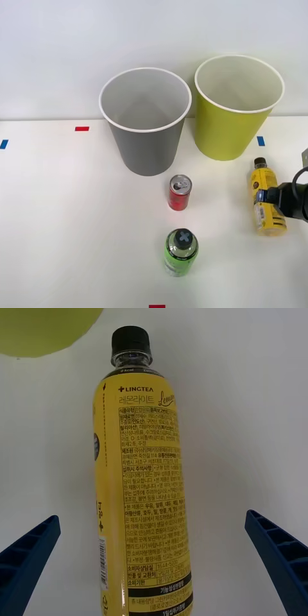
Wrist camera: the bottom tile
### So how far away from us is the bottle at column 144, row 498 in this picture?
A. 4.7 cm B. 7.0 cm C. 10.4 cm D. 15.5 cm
D. 15.5 cm

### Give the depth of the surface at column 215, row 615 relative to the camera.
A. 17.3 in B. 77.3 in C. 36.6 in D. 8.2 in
D. 8.2 in

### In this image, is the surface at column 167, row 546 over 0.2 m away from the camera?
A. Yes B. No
B. No

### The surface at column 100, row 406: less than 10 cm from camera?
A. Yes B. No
B. No

